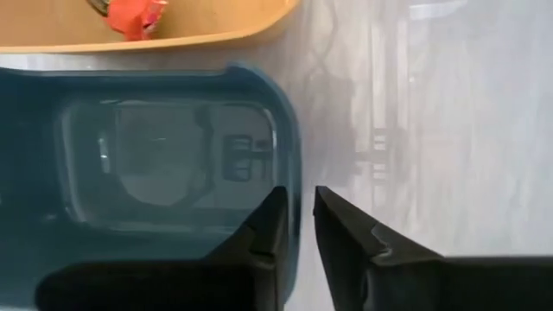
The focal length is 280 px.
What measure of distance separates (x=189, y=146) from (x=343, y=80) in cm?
9.1

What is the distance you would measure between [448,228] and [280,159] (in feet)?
0.336

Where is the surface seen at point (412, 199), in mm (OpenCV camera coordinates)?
(76, 25, 156)

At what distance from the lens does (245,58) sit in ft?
0.503

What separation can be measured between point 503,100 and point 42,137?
24.4cm

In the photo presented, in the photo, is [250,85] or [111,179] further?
[111,179]

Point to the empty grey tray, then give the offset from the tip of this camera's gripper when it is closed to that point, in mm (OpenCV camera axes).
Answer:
(52, 250), offset (-129, 32, 39)

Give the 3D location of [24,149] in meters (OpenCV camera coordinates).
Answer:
(-0.129, -0.003, 0.144)

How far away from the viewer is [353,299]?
6.8cm

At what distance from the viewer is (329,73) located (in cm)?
15.0

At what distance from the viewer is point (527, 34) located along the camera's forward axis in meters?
0.137

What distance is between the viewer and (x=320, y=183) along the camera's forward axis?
6.35 inches

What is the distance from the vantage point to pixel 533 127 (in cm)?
14.4

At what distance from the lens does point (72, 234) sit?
15.9 centimetres

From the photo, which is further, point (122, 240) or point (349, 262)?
point (122, 240)

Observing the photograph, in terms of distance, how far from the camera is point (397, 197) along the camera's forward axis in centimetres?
15.7

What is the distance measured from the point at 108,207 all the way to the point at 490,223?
0.217m

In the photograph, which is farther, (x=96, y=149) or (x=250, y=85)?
(x=96, y=149)
